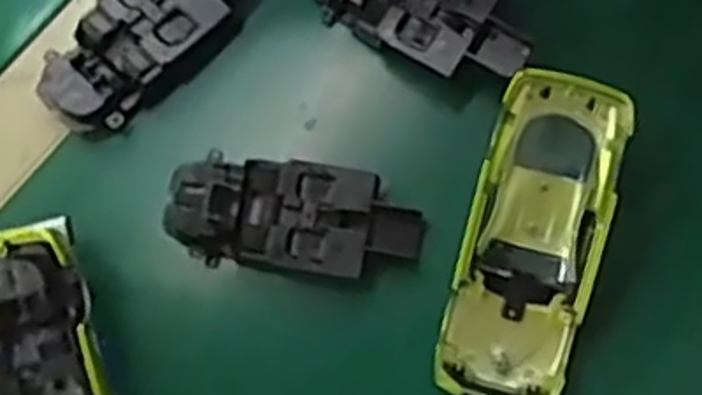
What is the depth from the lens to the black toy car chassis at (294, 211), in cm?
41.0
